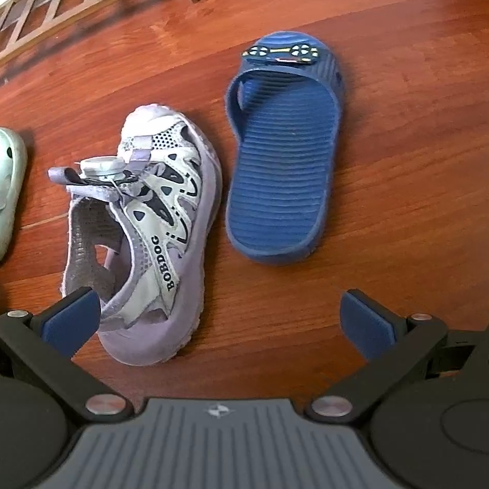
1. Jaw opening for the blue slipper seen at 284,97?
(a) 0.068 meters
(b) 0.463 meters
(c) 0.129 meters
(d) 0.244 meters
a
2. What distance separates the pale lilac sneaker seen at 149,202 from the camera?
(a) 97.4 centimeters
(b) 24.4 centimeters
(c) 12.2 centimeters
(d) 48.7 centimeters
b
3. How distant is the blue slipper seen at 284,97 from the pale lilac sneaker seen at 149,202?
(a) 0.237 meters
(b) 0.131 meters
b
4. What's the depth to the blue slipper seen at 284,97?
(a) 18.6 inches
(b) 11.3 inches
b
